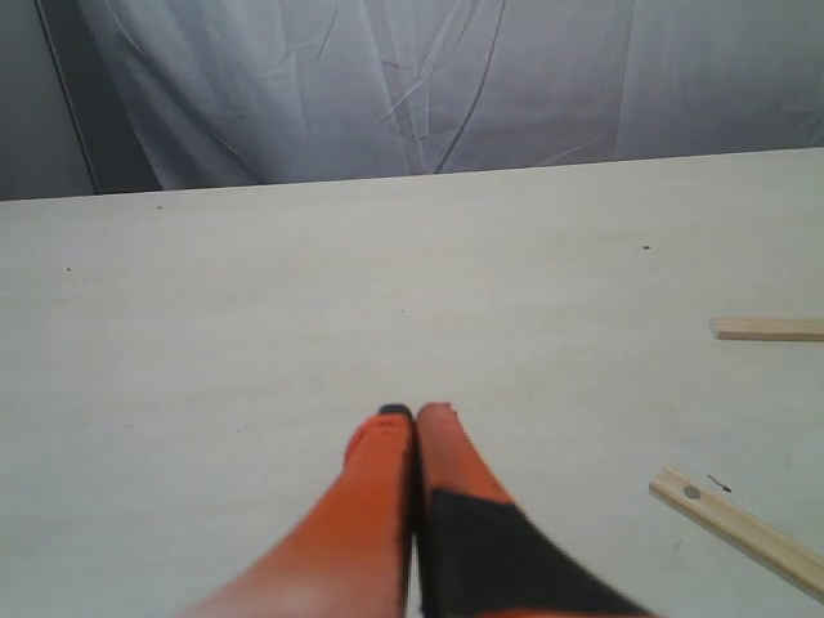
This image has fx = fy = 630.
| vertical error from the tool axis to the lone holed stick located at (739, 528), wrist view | 148mm down |
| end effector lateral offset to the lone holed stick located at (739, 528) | 157mm to the right |
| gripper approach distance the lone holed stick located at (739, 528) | 146mm |
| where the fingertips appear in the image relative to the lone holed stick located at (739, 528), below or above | above |
